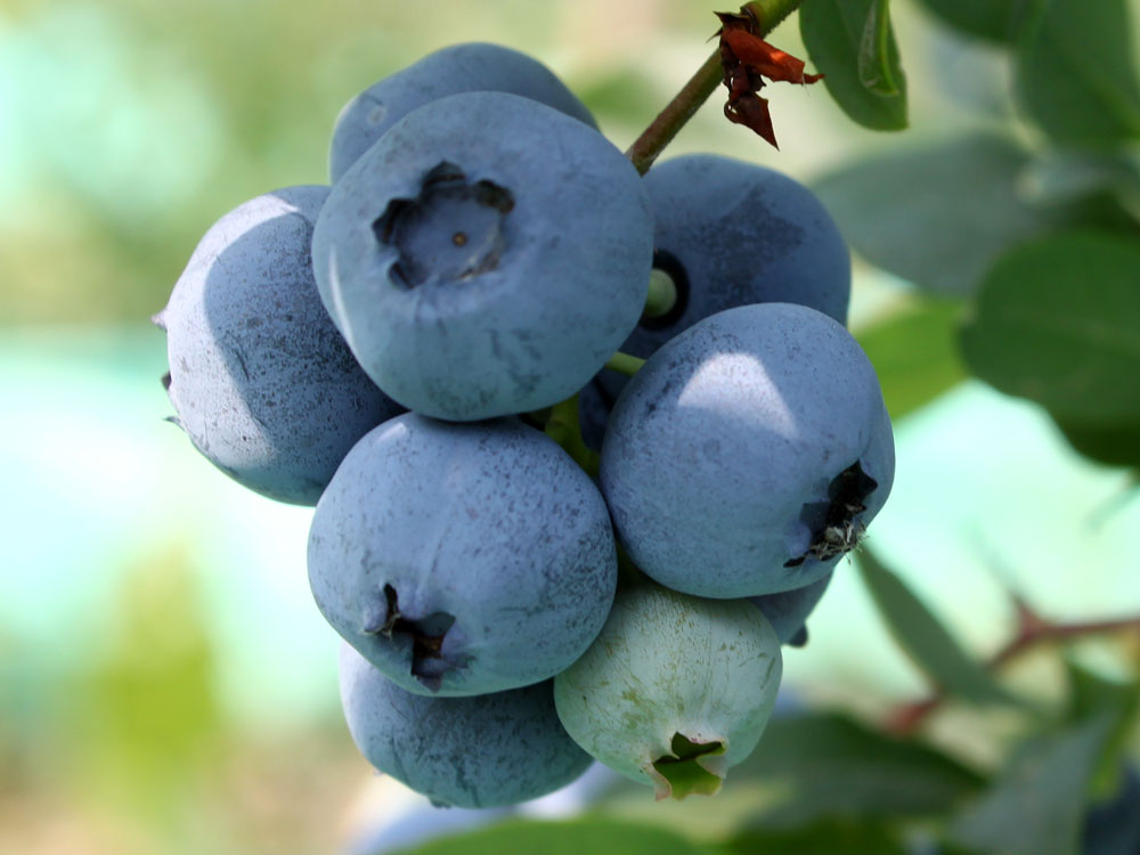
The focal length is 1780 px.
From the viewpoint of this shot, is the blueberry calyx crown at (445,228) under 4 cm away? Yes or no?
No
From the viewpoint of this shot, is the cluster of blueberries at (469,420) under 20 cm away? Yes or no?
Yes
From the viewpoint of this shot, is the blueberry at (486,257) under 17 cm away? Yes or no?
Yes
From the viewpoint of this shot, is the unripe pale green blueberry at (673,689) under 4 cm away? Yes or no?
No
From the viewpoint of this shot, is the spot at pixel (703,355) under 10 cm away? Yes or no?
Yes
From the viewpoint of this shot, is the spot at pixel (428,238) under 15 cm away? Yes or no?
Yes
